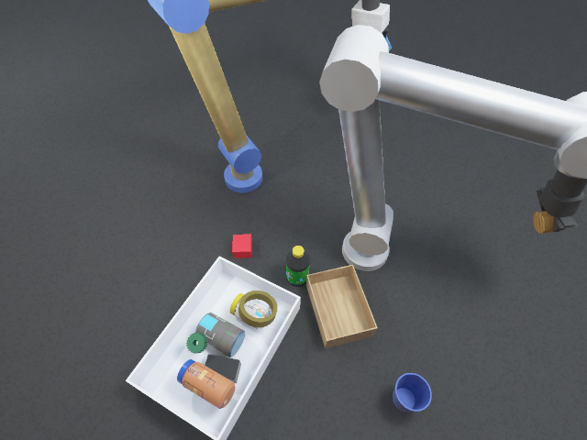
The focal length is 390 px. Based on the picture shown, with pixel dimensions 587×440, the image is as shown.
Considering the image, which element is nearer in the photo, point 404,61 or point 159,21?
point 404,61

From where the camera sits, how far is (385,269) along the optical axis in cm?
115.4

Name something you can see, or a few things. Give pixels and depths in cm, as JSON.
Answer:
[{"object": "gear", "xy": [192, 343], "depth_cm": 94.8}, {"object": "bottle", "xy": [297, 266], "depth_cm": 102.9}, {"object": "block", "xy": [242, 246], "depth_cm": 115.6}]

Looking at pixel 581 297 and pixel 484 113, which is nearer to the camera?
pixel 484 113

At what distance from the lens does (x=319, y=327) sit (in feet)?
3.401

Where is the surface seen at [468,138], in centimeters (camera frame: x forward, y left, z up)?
(148.3, -67.2, 31.2)

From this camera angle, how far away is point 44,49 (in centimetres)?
182.3

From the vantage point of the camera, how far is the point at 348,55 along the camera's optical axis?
647 mm

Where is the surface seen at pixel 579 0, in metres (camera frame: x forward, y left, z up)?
(2.127, -1.576, 1.212)

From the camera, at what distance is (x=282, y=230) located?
1233 millimetres

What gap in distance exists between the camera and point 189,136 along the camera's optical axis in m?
1.485

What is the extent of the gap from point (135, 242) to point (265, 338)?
1.700ft

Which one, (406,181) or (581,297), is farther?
(406,181)

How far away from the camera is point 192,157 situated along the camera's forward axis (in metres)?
1.420

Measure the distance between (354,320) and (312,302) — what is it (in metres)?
0.125

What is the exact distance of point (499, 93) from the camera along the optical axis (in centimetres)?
65.9

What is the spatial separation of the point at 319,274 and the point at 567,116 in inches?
26.27

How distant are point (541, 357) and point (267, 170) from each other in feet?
3.251
